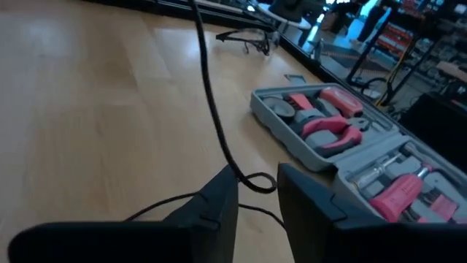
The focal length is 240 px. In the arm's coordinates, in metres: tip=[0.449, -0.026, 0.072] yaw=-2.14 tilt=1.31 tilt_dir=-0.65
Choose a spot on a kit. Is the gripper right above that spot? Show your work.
Kit: at (396, 179)
Where the gripper would land: (218, 250)
Offset right in the image ~ 0.185 m
Offset up in the image ~ 0.093 m
Image right, in the arm's axes = (cos(yaw), sin(yaw)) = (cos(-2.14), sin(-2.14)) = (-0.539, -0.842)
Image up, in the arm's axes = (-sin(yaw), cos(yaw)) = (0.842, -0.539)
Move = offset right * image right + offset up * image up = 0.185 * (-0.539, -0.842) + 0.093 * (0.842, -0.539) = (-0.021, -0.206) m
Target = tip + move = (0.449, -0.026) + (-0.021, -0.206) = (0.428, -0.232) m
Distance to move = sqrt((-0.021)**2 + (-0.206)**2) = 0.207 m
Lined up (within 0.02 m)? 0.207 >= 0.02, so no
